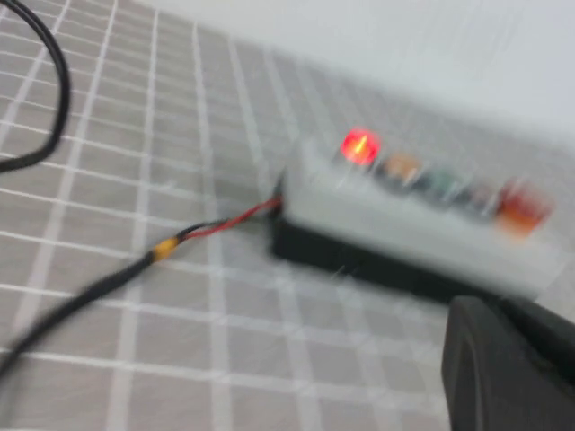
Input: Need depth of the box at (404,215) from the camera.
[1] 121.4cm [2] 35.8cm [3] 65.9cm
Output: [2] 35.8cm
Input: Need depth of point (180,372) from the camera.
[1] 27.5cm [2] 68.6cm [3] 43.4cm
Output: [1] 27.5cm
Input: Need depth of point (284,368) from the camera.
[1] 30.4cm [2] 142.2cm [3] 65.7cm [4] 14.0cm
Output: [1] 30.4cm
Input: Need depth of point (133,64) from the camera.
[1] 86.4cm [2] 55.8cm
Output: [2] 55.8cm
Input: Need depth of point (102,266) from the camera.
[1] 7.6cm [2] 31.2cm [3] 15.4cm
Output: [2] 31.2cm
